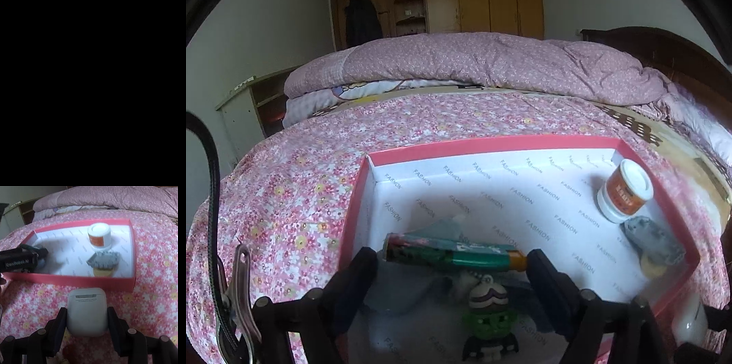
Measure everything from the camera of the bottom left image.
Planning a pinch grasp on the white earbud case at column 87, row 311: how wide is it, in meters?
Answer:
0.040 meters
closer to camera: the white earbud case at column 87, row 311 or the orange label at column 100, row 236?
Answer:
The white earbud case
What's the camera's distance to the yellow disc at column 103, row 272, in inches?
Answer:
6.6 inches
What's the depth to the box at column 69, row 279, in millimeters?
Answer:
158 millimeters
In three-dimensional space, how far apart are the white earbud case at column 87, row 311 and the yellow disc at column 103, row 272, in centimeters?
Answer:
7.7 centimeters
